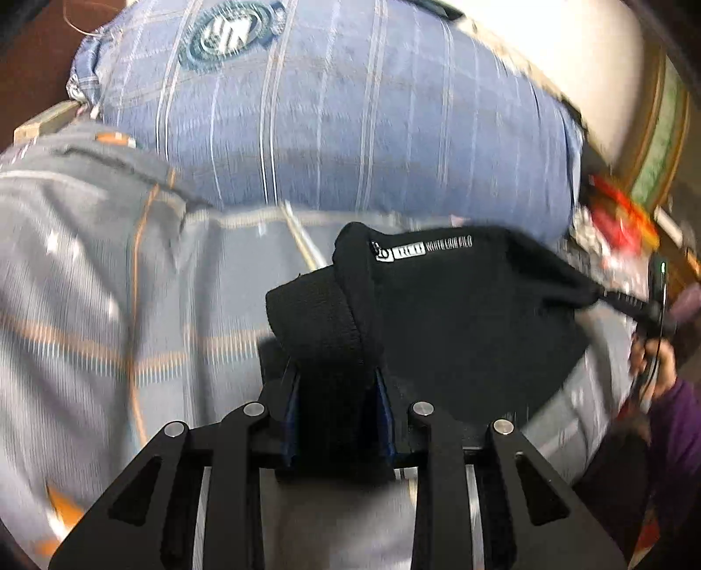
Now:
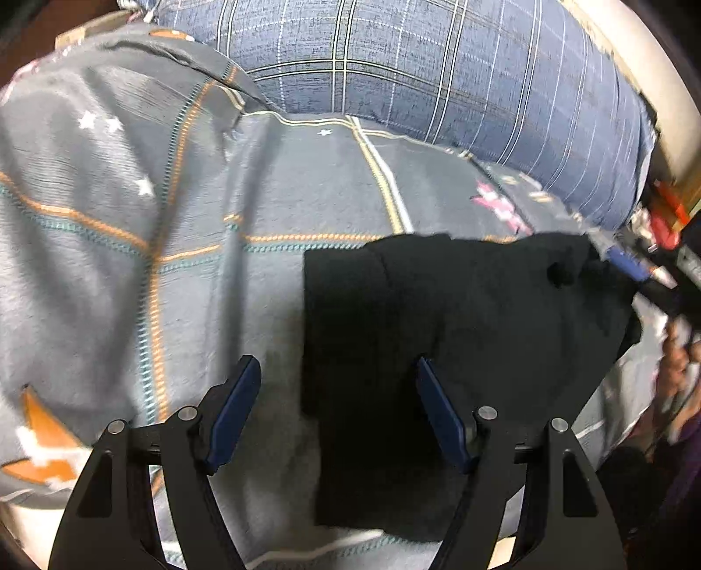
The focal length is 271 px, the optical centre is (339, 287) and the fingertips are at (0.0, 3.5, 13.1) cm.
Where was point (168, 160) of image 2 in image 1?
[126, 280]
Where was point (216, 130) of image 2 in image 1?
[164, 243]
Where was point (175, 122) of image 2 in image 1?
[128, 239]
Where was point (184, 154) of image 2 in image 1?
[139, 271]
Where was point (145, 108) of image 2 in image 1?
[100, 228]
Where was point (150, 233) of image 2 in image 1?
[122, 350]
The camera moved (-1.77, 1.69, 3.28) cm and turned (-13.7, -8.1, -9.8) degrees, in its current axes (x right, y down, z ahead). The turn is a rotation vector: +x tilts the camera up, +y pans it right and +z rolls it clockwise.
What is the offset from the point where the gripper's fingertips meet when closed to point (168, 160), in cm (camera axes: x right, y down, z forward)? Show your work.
Match in image 1: (126, 280)
Lens distortion: too large to triangulate
Estimated depth ≈ 16.3 cm
Right of the camera ≈ -13.3 cm
Down from the camera ≈ -9.9 cm
Offset = (right, down, depth) - fingertips = (-13.3, -9.9, 16.3) - (0.0, 3.5, 13.1) = (-13.3, -13.4, 3.2) cm
Would the fingertips close on that exact spot? no
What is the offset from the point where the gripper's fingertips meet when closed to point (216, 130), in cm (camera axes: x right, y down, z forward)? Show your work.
Match in image 1: (164, 243)
Lens distortion: too large to triangulate
Estimated depth ≈ 20.9 cm
Right of the camera ≈ -11.8 cm
Down from the camera ≈ -15.1 cm
Offset = (right, down, depth) - fingertips = (-11.8, -15.1, 20.9) - (0.0, 3.5, 13.1) = (-11.8, -18.6, 7.8) cm
Would the fingertips close on that exact spot? no
